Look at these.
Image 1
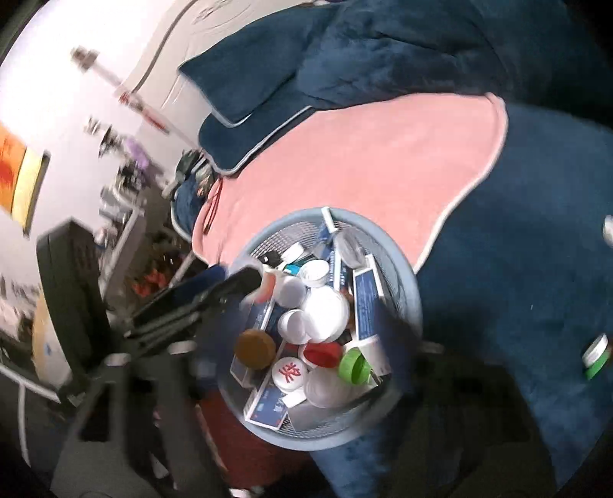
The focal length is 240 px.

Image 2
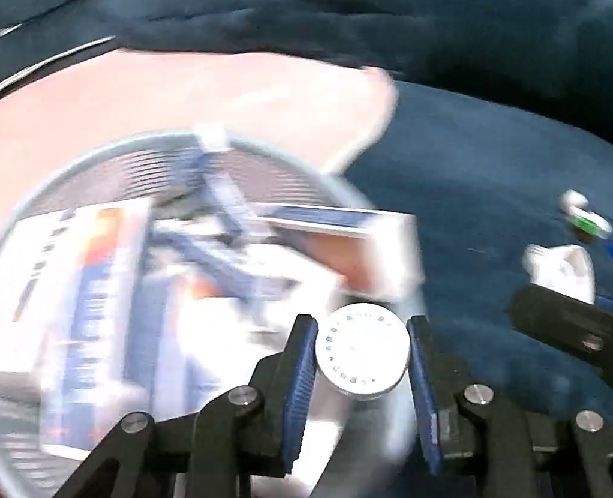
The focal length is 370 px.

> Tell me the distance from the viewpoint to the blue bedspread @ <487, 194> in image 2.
33.8 cm
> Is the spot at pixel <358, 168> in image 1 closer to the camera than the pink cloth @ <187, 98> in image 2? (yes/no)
yes
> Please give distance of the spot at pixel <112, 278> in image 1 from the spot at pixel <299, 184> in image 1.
71.3 cm
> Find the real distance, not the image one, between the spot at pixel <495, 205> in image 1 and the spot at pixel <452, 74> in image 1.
27.2 cm
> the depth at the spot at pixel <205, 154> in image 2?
21.5 cm
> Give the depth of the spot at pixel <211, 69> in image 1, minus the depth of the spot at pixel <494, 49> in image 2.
10.6 cm
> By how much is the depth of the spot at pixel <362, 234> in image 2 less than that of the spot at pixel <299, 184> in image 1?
24.1 cm
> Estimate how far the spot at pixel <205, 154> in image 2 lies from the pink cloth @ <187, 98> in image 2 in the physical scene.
22.0 cm
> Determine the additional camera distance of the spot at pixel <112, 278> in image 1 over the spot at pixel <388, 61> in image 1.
28.5 cm
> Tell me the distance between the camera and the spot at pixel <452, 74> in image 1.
25.8 cm
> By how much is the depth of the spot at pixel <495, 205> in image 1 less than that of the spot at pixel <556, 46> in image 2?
20.5 cm
